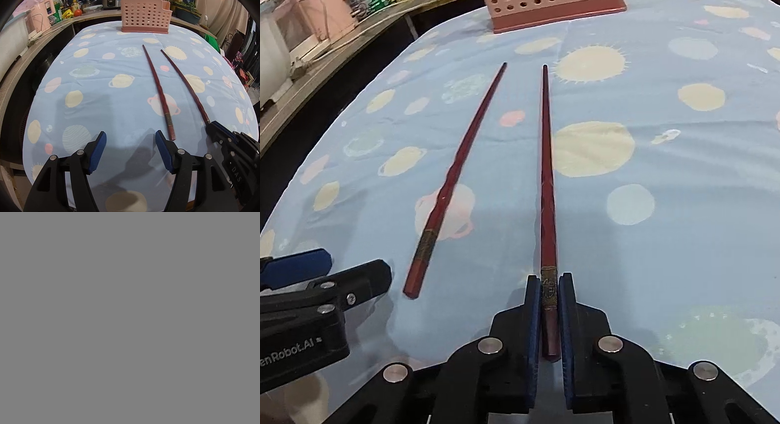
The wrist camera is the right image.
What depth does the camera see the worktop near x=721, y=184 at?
13.2cm

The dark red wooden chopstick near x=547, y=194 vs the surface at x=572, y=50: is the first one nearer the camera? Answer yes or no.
yes

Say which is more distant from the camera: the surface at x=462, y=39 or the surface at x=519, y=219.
the surface at x=462, y=39

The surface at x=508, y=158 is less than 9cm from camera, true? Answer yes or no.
no

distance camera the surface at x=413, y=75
35.7cm

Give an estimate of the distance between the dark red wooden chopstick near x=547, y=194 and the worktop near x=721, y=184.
9.3cm

